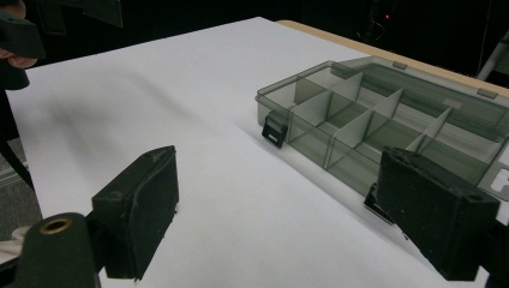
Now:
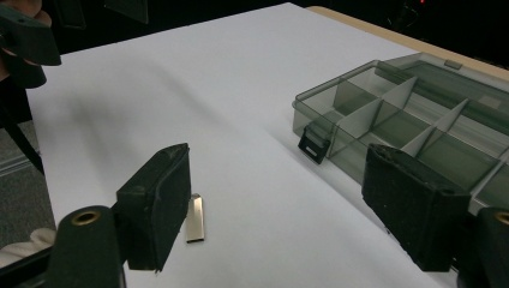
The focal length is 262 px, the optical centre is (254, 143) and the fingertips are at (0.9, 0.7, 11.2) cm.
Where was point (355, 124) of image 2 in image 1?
[310, 112]
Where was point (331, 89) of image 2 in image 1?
[291, 85]
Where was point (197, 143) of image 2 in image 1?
[172, 137]
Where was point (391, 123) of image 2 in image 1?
[345, 113]
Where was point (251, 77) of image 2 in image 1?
[221, 80]
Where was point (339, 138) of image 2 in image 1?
[296, 124]
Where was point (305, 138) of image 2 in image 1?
[267, 127]
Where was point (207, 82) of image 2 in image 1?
[181, 85]
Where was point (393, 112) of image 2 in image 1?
[346, 104]
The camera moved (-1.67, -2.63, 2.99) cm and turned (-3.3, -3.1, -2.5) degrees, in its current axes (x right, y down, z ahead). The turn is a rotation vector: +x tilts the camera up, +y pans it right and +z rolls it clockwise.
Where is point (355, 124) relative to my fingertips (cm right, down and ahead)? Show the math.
In image 1: (310, 112)
Lens distortion: small
Corrected for the turn = (310, 112) rotated by (3.3, 3.1, 2.5) degrees = (327, 99)
Disparity in x = 327 - 355 = -28 px
Pixels from centre = 327 - 254 = 73 px
Depth = (focal length × move right - pixels from centre × move ahead) / disparity = (262 × (-1.67) - 73 × 2.99) / (-28) = (-437.54 - 218.27) / (-28) = -655.81 / (-28) = 23.4 cm
Right of the camera = (x - centre x) × depth / focal length = (355 - 254) × 23.4 / 262 = 9.0 cm
Down from the camera = (y - centre y) × depth / focal length = (124 - 143) × 23.4 / 262 = -1.7 cm
From the fingertips = (right, down, depth) - fingertips = (9.0, -1.7, 23.4) - (0.9, 0.7, 11.2) = (8.1, -2.4, 12.2) cm
Would the fingertips close on that exact spot? no
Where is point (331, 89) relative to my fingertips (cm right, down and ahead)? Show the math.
In image 1: (291, 85)
Lens distortion: small
Corrected for the turn = (291, 85) rotated by (3.3, 3.1, 2.5) degrees = (309, 70)
Disparity in x = 309 - 331 = -22 px
Pixels from centre = 309 - 254 = 55 px
Depth = (focal length × move right - pixels from centre × move ahead) / disparity = (262 × (-1.67) - 55 × 2.99) / (-22) = (-437.54 - 164.45) / (-22) = -601.99 / (-22) = 27.4 cm
Right of the camera ≈ 8.2 cm
Down from the camera ≈ -5.7 cm
From the fingertips = (right, down, depth) - fingertips = (8.2, -5.7, 27.4) - (0.9, 0.7, 11.2) = (7.3, -6.4, 16.2) cm
Would the fingertips close on that exact spot? no
